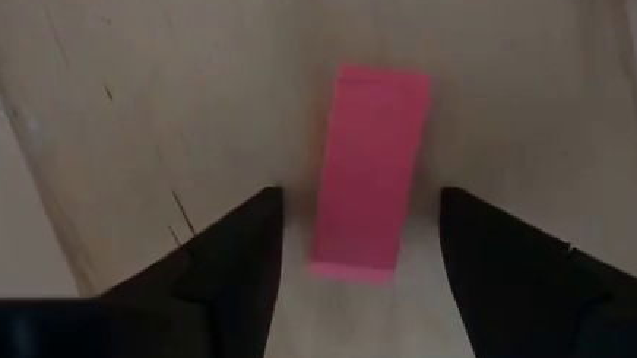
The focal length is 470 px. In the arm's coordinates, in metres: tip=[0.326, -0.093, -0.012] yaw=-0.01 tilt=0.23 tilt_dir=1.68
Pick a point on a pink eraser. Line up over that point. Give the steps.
Pink eraser: at (367, 173)
Going straight down, the gripper lands at: (369, 213)
Gap right in the image ~ -0.001 m
Gap up in the image ~ 0.011 m
Image right, in the arm's axes = (cos(yaw), sin(yaw)) = (cos(-0.01), sin(-0.01)) = (1.000, -0.010)
Image up, in the arm's axes = (-sin(yaw), cos(yaw)) = (0.010, 1.000)
Move = gap right * image right + gap up * image up = -0.001 * (1.000, -0.010) + 0.011 * (0.010, 1.000) = (-0.001, 0.011) m
New position = tip + move = (0.326, -0.093) + (-0.001, 0.011) = (0.325, -0.082) m
Distance to move = sqrt((-0.001)**2 + 0.011**2) = 0.011 m
Lined up before the move (within 0.02 m)? 0.011 < 0.02, so yes
